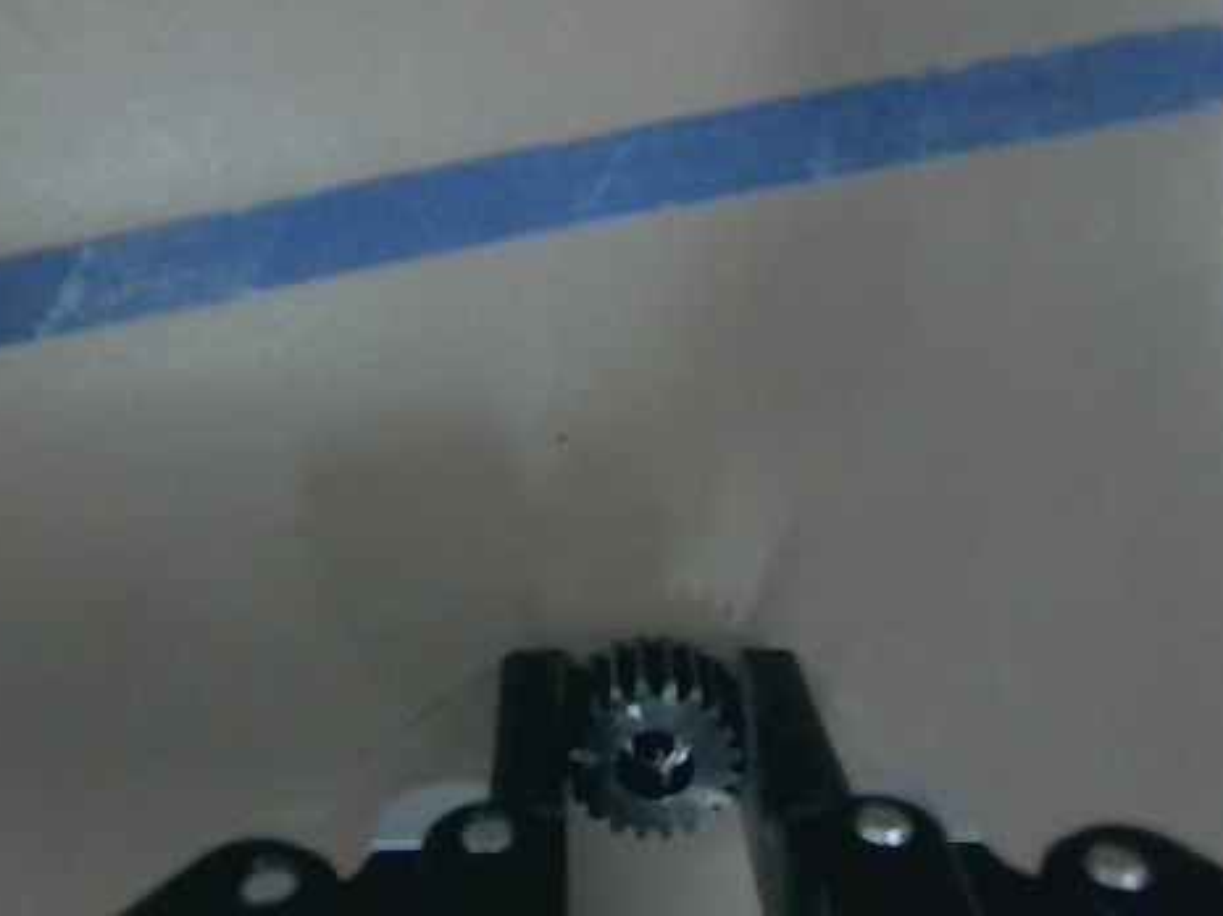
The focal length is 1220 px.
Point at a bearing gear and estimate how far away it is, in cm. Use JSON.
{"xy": [637, 756], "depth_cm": 12.9}
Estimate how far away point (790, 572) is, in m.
0.152
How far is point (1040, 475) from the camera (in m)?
0.150
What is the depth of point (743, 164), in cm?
13.9
